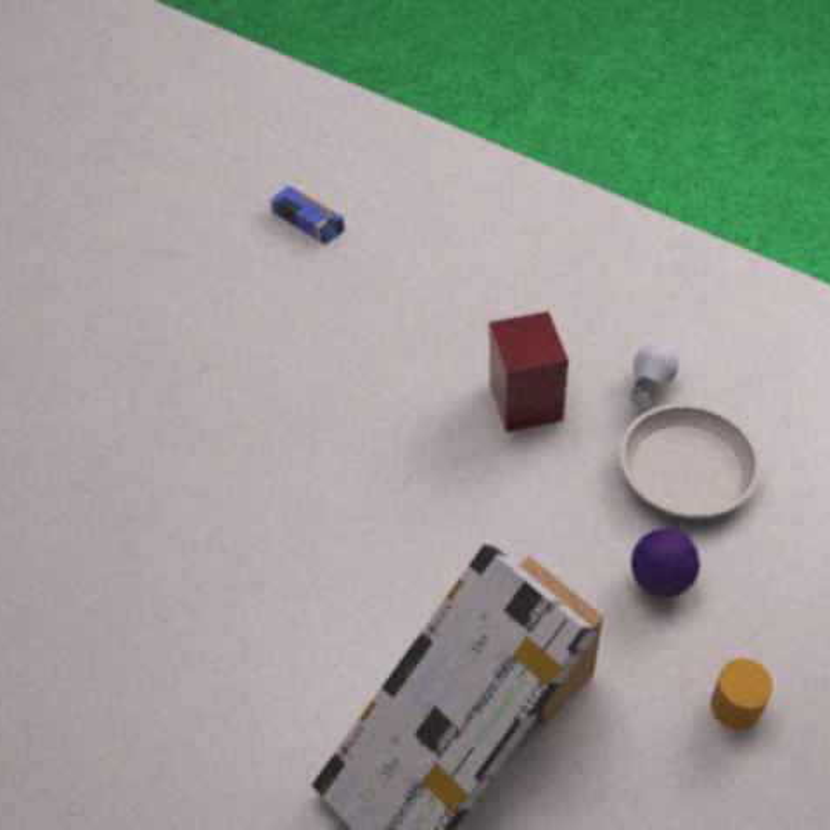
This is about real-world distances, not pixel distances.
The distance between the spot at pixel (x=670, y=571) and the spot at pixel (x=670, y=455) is 12 cm.
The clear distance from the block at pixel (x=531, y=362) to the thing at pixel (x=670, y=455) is 5 cm.
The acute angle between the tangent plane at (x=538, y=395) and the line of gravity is 0 deg.
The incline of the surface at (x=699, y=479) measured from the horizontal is 0 deg.
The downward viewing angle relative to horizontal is 51 deg.
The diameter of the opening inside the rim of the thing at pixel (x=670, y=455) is 9 cm.
